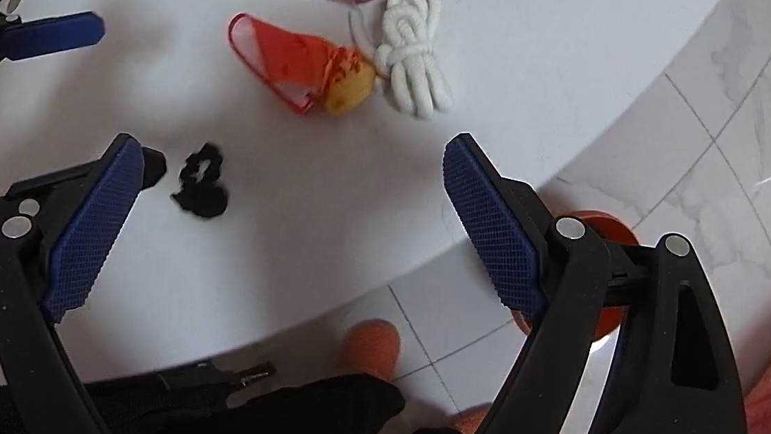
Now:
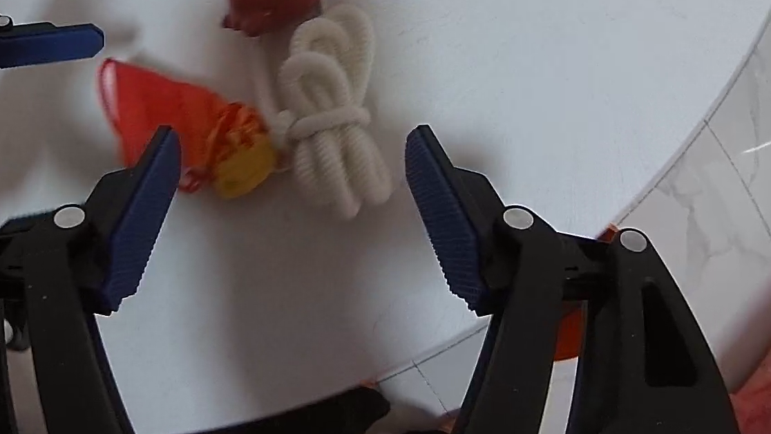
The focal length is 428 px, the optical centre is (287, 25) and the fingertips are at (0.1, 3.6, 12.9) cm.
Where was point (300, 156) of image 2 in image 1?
[395, 74]
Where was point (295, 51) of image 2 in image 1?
[390, 6]
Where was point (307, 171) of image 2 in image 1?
[400, 83]
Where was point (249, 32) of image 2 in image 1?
out of view
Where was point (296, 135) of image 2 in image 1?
[392, 60]
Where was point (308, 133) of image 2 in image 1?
[401, 58]
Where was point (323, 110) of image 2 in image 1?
[410, 44]
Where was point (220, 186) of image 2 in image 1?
[330, 105]
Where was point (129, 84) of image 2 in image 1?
[265, 29]
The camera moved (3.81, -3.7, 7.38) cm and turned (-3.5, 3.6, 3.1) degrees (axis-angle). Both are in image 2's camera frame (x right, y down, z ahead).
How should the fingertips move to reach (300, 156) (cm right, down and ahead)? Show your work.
In image 1: (395, 74)
Lens distortion: small
With the camera's turn undone = (395, 74) rotated by (3.5, -3.6, -3.1) degrees = (368, 42)
Shift in y = 42 - 156 = -114 px
Pixels from centre = 42 - 25 = 17 px
Depth = (focal length * move down - pixels from centre * move ahead) / shift = (428 * (-3.7) - 17 * 7.38) / (-114) = (-1583.6 - 125.46) / (-114) = -1709.06 / (-114) = 15.0 cm
Right of the camera ~ 0.4 cm
Down from the camera ~ 4.7 cm
From the fingertips = (right, down, depth) - fingertips = (0.4, 4.7, 15.0) - (0.1, 3.6, 12.9) = (0.3, 1.1, 2.1) cm
Is that point where the fingertips would close? no
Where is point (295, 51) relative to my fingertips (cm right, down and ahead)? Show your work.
In image 1: (390, 6)
Lens distortion: small
With the camera's turn undone = (390, 6) rotated by (3.5, -3.6, -3.1) degrees = (361, -25)
Shift in y = -25 - 51 = -76 px
Pixels from centre = -25 - 25 = -50 px
Depth = (focal length * move down - pixels from centre * move ahead) / shift = (428 * (-3.7) - (-50) * 7.38) / (-76) = (-1583.6 - (-369)) / (-76) = -1214.6 / (-76) = 16.0 cm
Right of the camera = (x - centre x) * depth / focal length = (295 - 287) * 16.0 / 428 = 0.3 cm
Down from the camera = (y - centre y) * depth / focal length = (51 - 25) * 16.0 / 428 = 1.0 cm
From the fingertips = (right, down, depth) - fingertips = (0.3, 1.0, 16.0) - (0.1, 3.6, 12.9) = (0.2, -2.6, 3.1) cm
Is that point where the fingertips would close? no
